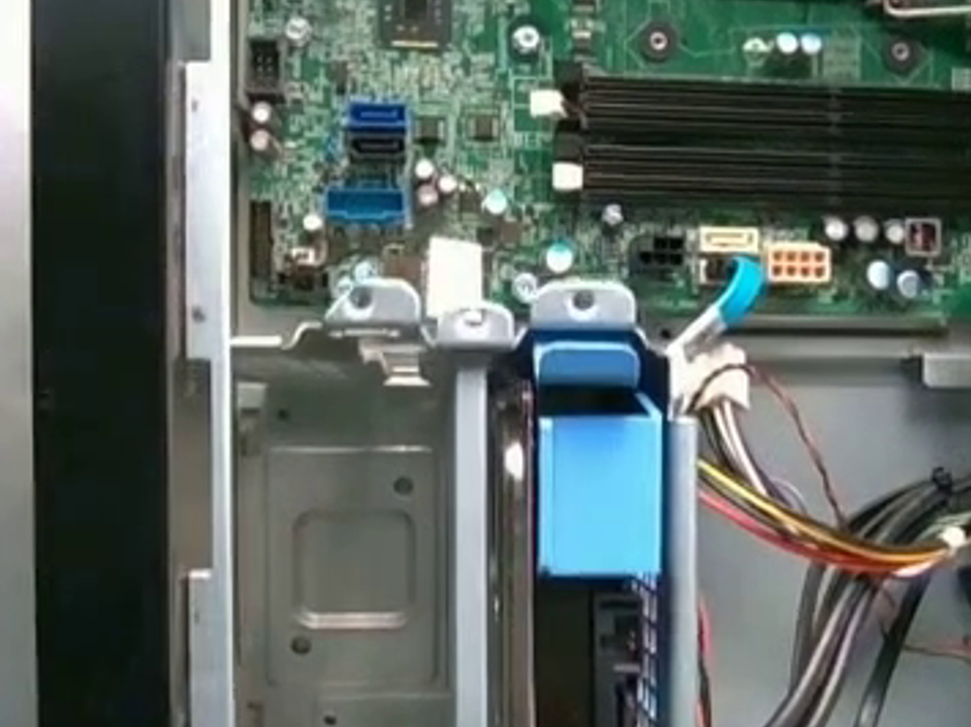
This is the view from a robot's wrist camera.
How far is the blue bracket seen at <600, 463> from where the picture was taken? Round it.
7 inches

